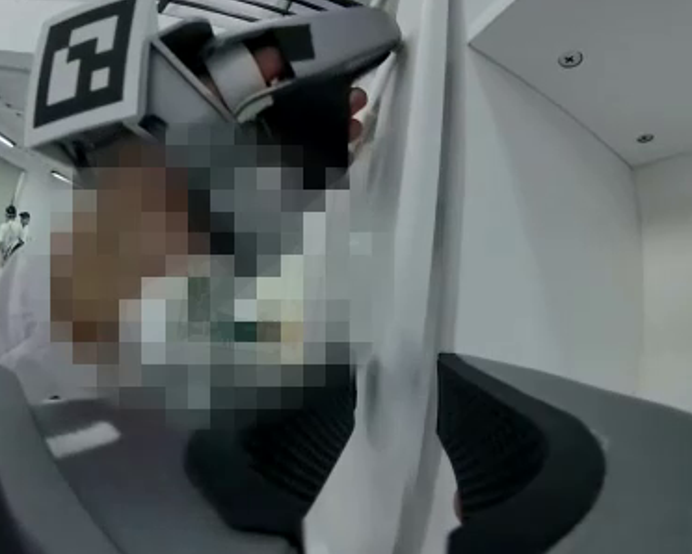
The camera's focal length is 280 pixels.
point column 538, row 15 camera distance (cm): 8.0
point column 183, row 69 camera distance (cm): 8.6
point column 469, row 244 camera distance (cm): 11.3
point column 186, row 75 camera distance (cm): 8.8
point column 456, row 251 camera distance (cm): 11.2
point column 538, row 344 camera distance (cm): 13.0
